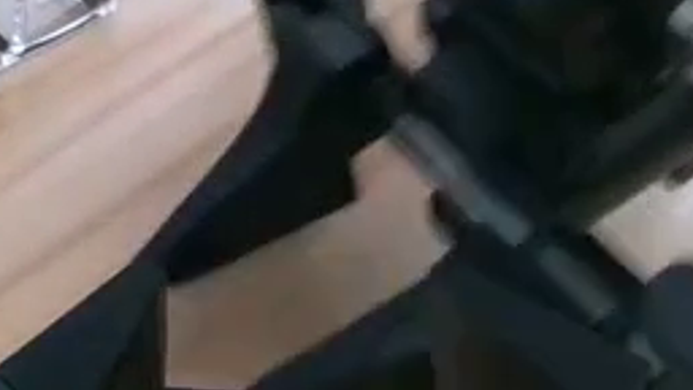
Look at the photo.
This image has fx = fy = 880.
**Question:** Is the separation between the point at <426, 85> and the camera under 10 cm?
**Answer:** no

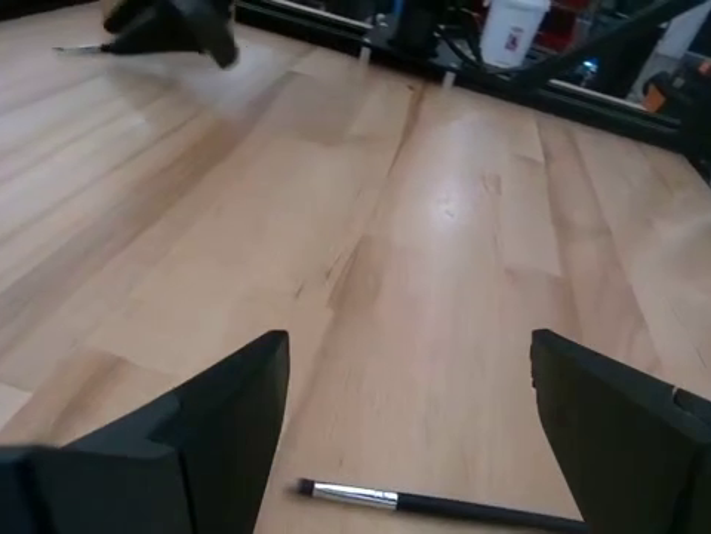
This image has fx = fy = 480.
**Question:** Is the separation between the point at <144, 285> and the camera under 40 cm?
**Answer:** yes

